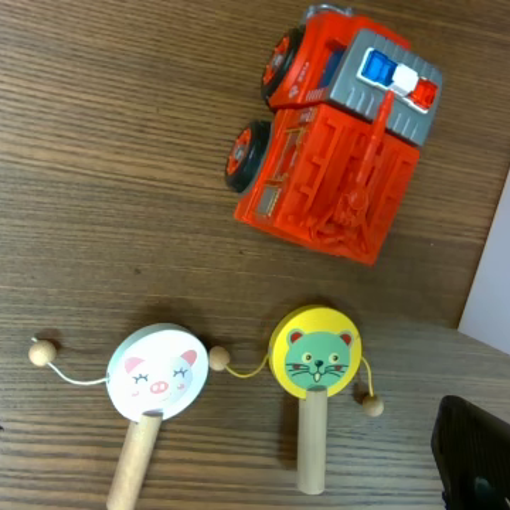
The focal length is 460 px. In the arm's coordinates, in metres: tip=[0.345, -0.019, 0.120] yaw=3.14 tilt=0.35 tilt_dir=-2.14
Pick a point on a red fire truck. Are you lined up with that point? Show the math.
Red fire truck: pixel (320, 165)
Where the gripper would land: (162, 280)
Offset right in the picture ≈ 0.049 m
Offset up in the picture ≈ 0.054 m
Picture right, in the arm's axes = (cos(yaw), sin(yaw)) = (cos(3.14), sin(3.14)) = (-1.000, 0.002)
Picture up, in the arm's axes = (-sin(yaw), cos(yaw)) = (-0.002, -1.000)
Move = offset right · picture right + offset up · picture up = 0.049 · (-1.000, 0.002) + 0.054 · (-0.002, -1.000) = (-0.049, -0.054) m
Target = tip + move = (0.345, -0.019) + (-0.049, -0.054) = (0.296, -0.073) m
Distance to move = √((-0.049)² + (-0.054)²) = 0.073 m
Lined up (within 0.02 m)? 0.073 ≥ 0.02, so no
